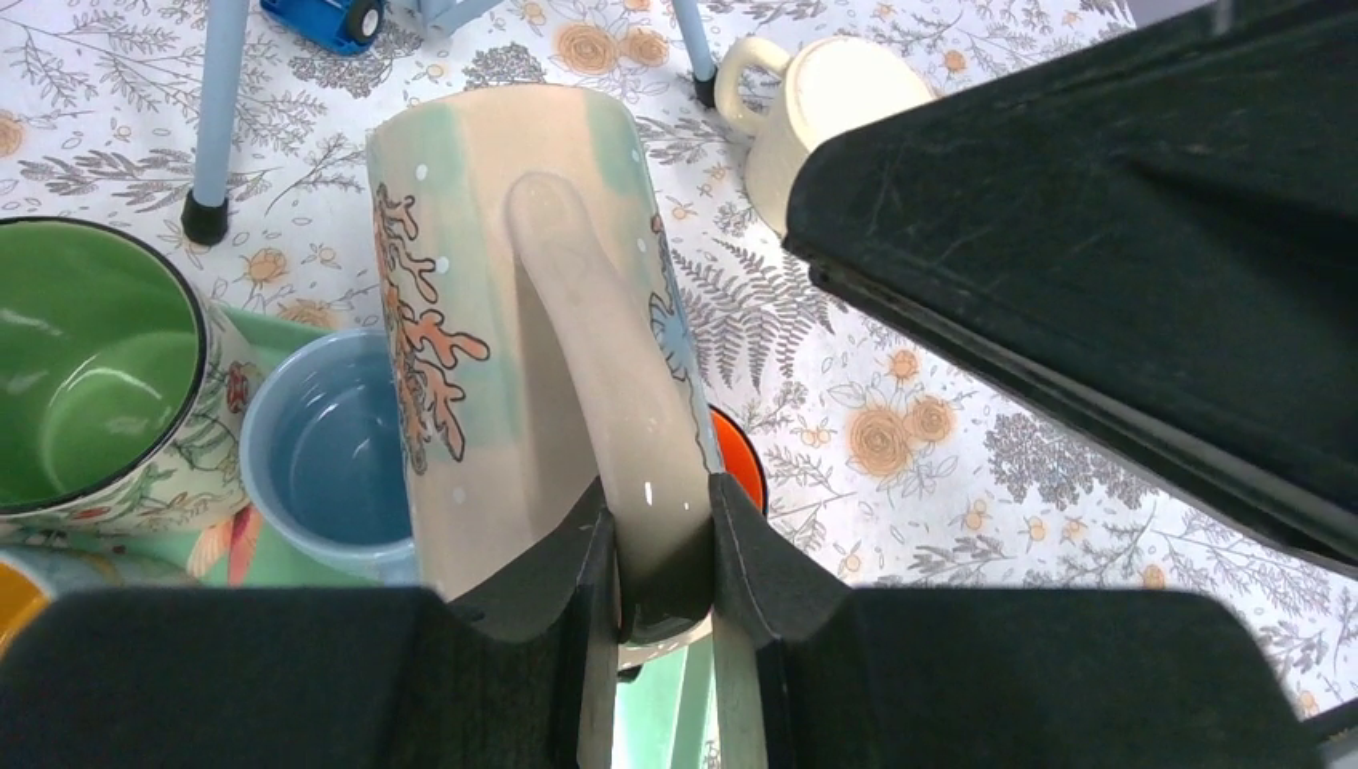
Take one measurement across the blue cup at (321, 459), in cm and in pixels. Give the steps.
Actual size ≈ 8.7 cm
Edges: (309, 345), (334, 567)
Size in pixels = √((334 - 309)² + (567 - 345)²) = 223 px
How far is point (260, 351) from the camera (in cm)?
34.4
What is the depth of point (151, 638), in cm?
3.2
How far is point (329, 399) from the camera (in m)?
0.332
